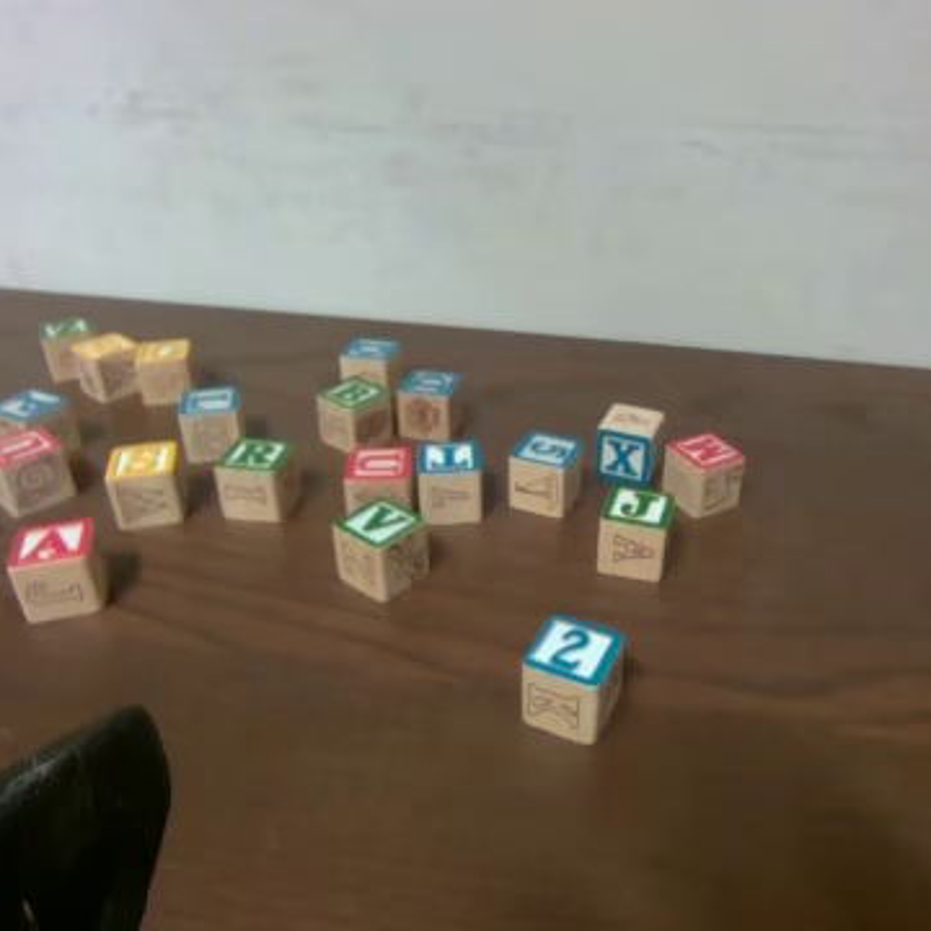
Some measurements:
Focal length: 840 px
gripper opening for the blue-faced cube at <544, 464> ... 3.6 centimetres
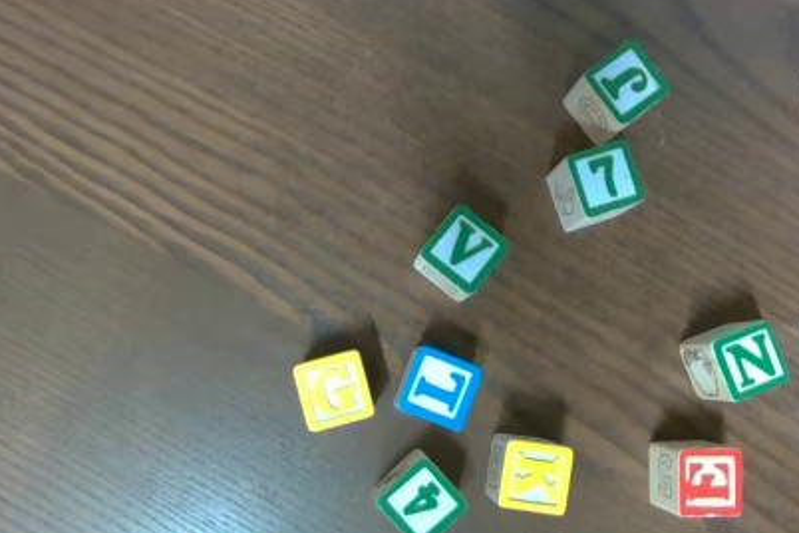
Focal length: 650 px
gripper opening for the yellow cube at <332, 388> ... 2.9 centimetres
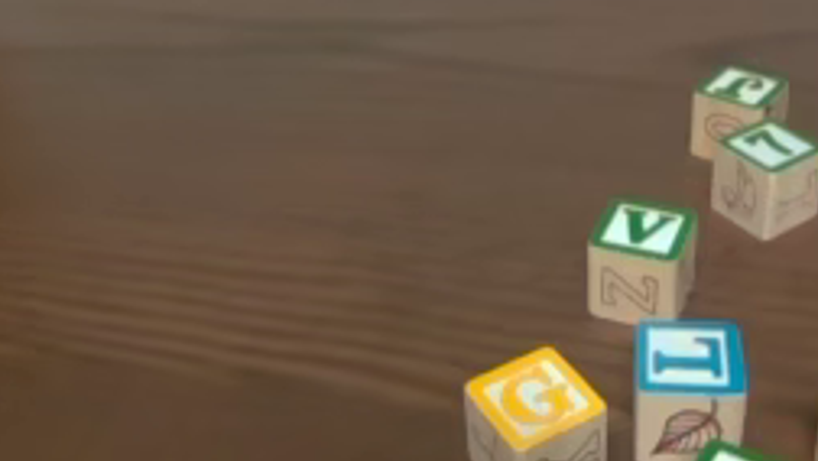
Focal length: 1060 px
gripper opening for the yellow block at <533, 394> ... 2.9 centimetres
